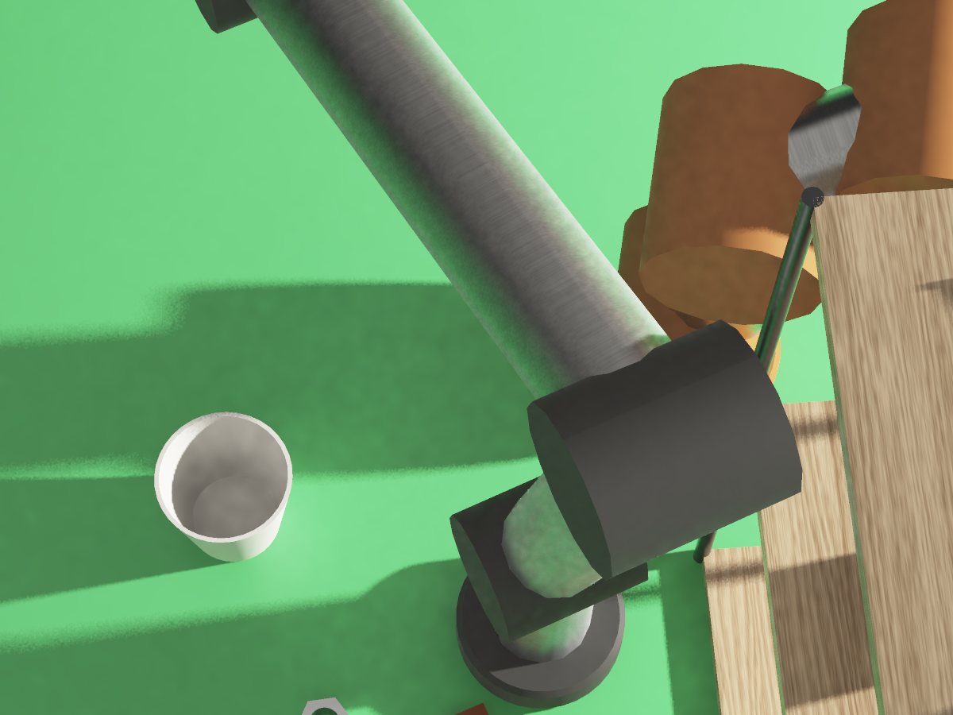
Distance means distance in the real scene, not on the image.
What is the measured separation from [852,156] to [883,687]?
371 millimetres

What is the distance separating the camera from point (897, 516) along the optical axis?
1075 millimetres

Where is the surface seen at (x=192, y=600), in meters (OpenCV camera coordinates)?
(-0.195, 0.167, 1.647)

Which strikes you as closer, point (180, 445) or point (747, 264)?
point (747, 264)

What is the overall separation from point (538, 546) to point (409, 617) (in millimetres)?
363

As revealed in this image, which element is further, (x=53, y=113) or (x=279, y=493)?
(x=53, y=113)

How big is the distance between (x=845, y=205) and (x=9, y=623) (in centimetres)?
75.2

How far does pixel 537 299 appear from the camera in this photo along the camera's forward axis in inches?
43.08

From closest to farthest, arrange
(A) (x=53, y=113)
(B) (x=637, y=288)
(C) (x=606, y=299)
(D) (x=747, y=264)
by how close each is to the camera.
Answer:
(C) (x=606, y=299), (D) (x=747, y=264), (B) (x=637, y=288), (A) (x=53, y=113)

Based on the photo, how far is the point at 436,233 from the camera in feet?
3.747

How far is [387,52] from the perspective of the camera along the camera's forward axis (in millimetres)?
1189

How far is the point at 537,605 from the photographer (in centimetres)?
143.6

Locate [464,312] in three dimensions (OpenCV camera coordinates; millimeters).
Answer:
(-9, -32, 1729)

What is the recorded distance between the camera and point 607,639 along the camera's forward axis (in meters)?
1.602

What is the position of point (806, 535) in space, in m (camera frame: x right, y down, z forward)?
(0.187, 0.101, 1.362)

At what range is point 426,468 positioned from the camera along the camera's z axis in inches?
66.30

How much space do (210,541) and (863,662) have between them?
459 mm

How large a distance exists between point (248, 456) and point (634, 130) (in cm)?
38.7

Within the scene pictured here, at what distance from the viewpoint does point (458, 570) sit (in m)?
1.656

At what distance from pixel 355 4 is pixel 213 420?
46.9 cm

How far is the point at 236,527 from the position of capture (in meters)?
1.662

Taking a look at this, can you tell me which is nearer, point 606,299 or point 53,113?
point 606,299

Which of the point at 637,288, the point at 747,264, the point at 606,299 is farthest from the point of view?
the point at 637,288
